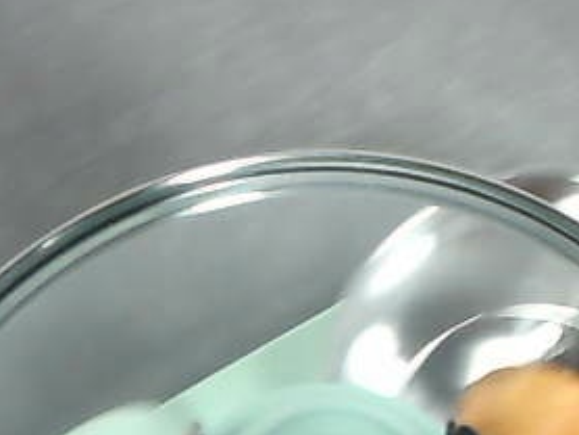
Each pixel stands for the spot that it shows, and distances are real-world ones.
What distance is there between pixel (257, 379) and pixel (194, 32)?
About 8.5 inches
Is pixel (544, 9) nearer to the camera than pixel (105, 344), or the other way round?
Pixel (105, 344)
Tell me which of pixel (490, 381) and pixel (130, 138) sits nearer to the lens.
Pixel (490, 381)
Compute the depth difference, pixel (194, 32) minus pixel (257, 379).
About 5.6 inches
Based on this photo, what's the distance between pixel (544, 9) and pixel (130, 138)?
About 9.2 inches
